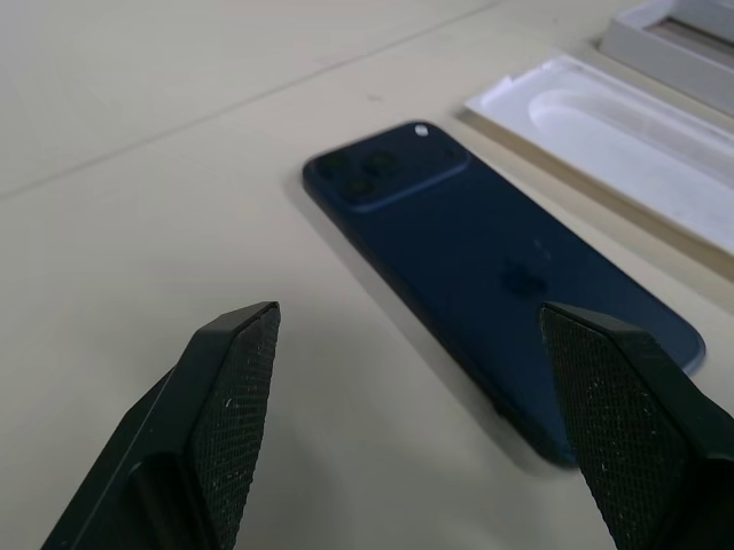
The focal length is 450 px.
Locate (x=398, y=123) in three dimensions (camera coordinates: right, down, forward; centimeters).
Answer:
(1.7, -8.0, 23.2)

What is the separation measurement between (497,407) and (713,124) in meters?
0.22

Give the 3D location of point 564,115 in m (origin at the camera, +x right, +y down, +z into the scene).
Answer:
(0.107, -0.088, 0.242)

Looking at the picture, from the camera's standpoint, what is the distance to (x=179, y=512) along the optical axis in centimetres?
6.1

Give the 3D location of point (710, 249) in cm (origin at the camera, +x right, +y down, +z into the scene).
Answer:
(14.4, -1.2, 18.7)

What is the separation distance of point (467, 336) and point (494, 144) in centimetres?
12.3

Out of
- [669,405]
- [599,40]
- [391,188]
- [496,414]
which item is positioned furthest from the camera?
[599,40]

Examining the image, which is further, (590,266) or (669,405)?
(590,266)

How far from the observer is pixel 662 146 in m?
0.23

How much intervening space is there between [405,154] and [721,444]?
16.4cm

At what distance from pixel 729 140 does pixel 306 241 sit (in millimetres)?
221

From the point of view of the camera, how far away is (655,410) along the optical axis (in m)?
0.06

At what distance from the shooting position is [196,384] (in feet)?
0.22

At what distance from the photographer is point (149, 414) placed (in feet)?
0.20

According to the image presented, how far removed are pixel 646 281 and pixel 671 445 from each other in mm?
137

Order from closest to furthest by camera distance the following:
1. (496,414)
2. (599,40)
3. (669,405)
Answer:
1. (669,405)
2. (496,414)
3. (599,40)

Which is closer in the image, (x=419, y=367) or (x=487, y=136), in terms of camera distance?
(x=419, y=367)

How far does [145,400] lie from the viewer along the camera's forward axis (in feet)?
0.22

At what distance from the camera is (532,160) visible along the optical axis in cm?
21.8

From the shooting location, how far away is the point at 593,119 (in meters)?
0.24

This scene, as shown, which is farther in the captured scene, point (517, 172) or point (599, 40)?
point (599, 40)

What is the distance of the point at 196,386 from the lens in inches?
2.58

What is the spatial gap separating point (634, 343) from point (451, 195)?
122 millimetres
